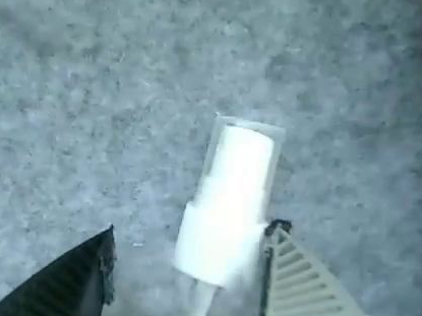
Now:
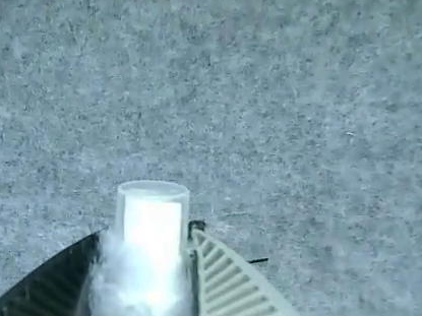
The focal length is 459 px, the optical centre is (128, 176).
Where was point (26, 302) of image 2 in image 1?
on the gripper
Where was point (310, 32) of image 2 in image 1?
[60, 115]
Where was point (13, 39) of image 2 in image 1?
out of view
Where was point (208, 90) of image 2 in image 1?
out of view
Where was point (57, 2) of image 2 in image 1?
out of view
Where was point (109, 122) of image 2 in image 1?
out of view
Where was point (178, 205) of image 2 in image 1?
moved
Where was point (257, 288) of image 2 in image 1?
on the gripper
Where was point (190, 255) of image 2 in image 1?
moved
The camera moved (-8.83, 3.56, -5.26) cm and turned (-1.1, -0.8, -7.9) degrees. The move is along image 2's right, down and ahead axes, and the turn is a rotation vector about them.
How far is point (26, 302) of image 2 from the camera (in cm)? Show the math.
Same point in image 1: it moves with the camera, so can't triangulate
Estimated depth ≈ 10.2 cm
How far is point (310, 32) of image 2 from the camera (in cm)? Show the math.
Same point in image 1: (60, 115)
Lens distortion: small
With the camera's turn undone = (60, 115) rotated by (1.1, 0.8, 7.9) degrees = (76, 98)
Shift in x = 76 - 310 = -234 px
Pixels from centre = 76 - 128 = -52 px
Depth = (focal length · move right - pixels from centre · move ahead) / shift = (459 · (-8.83) - (-52) · (-5.26)) / (-234) = (-4052.97 - 273.52) / (-234) = -4326.49 / (-234) = 18.5 cm
